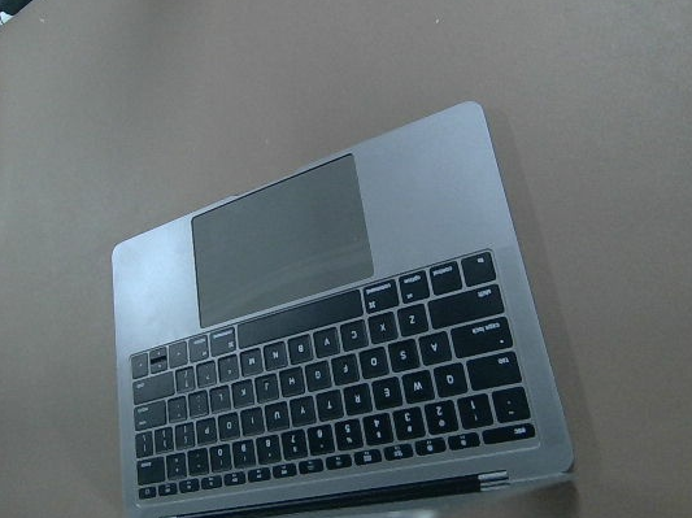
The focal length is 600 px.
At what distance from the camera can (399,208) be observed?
1.197 feet

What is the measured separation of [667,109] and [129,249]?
14.82 inches

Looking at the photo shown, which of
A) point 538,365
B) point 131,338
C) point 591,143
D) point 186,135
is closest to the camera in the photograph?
point 538,365

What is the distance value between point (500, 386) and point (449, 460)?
48mm

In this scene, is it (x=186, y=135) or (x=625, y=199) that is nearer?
(x=625, y=199)

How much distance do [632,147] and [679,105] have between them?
30mm

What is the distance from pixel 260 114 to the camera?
44.4 centimetres

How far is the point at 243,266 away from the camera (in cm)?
41.0

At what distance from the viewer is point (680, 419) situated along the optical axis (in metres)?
0.283

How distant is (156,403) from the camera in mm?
421

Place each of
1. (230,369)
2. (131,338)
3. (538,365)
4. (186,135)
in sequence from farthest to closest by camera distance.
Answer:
(186,135) → (131,338) → (230,369) → (538,365)

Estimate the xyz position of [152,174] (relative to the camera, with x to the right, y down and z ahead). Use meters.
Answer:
(-0.157, -0.068, 0.484)

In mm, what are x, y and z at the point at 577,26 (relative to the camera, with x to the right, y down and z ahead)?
(131, -132, 347)

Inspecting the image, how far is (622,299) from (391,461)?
0.149 m

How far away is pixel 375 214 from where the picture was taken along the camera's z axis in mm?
371

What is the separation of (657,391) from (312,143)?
258mm

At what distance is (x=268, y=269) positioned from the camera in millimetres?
400

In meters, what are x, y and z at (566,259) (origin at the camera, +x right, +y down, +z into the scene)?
(0.117, 0.000, 0.322)

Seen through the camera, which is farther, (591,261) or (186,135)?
(186,135)

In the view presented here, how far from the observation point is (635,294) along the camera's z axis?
11.95 inches

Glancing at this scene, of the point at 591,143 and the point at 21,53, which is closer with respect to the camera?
the point at 591,143

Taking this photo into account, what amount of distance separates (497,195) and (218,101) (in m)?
0.240

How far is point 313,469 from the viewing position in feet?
1.156
